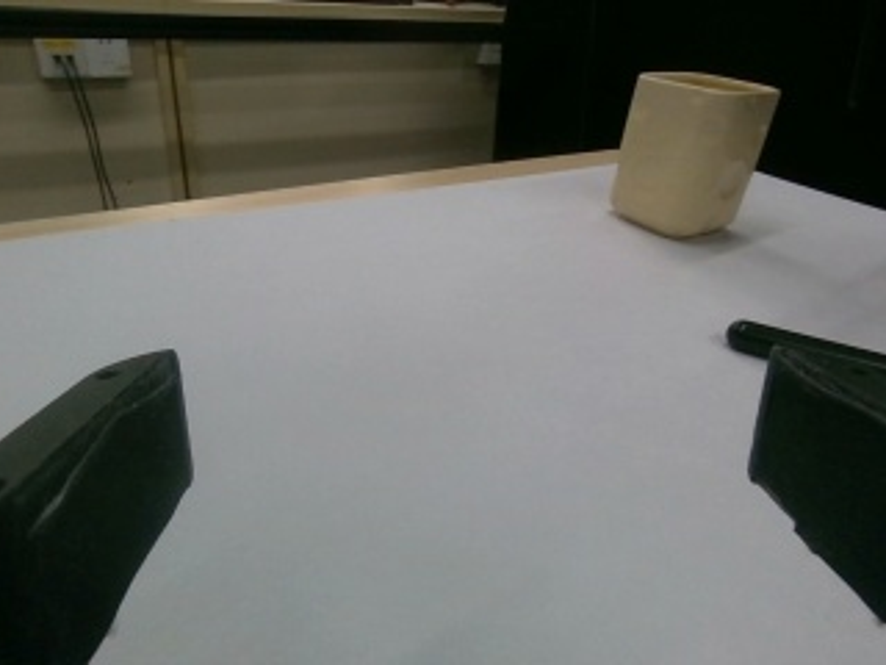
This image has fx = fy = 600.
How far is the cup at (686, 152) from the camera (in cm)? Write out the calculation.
Real size ≈ 9.7 cm
Endpoints: (624, 137), (753, 170)
Size in pixels = √((753 - 624)² + (170 - 137)²) = 133 px
Distance from the camera = focal length · real size / size in pixels = 600 · 9.7 / 133 = 43.8 cm
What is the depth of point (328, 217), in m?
0.446
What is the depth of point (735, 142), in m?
0.420
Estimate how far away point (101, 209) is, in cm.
138.8
